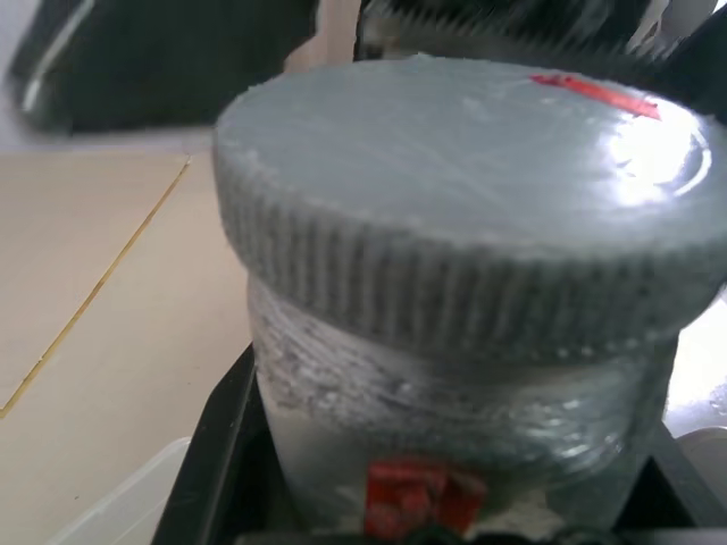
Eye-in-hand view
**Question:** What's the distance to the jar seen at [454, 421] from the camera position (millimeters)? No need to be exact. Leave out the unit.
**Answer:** 53

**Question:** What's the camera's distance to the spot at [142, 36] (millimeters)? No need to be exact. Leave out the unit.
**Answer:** 66

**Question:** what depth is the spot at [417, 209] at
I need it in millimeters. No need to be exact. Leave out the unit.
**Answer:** 45

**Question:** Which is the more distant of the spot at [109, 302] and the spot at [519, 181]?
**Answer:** spot at [109, 302]

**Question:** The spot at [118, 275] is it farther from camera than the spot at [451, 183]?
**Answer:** Yes

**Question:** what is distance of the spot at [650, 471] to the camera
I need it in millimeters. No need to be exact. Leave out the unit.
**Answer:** 63

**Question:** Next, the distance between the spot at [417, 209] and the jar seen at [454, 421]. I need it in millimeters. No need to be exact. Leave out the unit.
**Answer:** 26

